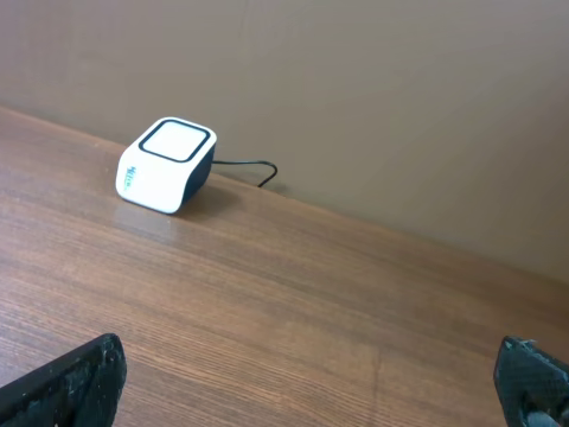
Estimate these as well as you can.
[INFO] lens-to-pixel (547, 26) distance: 19.1 in
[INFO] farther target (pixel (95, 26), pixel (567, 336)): Pixel (95, 26)
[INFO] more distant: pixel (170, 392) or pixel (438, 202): Pixel (438, 202)
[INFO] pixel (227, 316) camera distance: 14.4 in
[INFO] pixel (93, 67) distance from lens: 25.0 in
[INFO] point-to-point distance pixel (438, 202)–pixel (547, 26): 11.1 in
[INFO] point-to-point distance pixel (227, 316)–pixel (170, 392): 3.6 in
